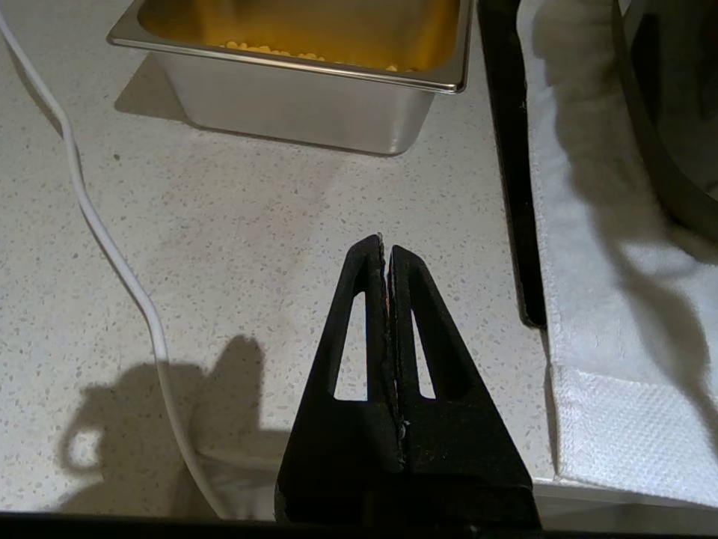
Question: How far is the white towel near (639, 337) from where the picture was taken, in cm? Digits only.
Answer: 33.3

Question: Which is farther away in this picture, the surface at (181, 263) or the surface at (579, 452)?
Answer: surface at (181, 263)

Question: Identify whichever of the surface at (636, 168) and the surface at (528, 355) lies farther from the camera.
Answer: surface at (636, 168)

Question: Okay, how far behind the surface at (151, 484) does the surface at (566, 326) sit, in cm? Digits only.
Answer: 7.8

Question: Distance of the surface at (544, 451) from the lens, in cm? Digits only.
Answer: 29.1

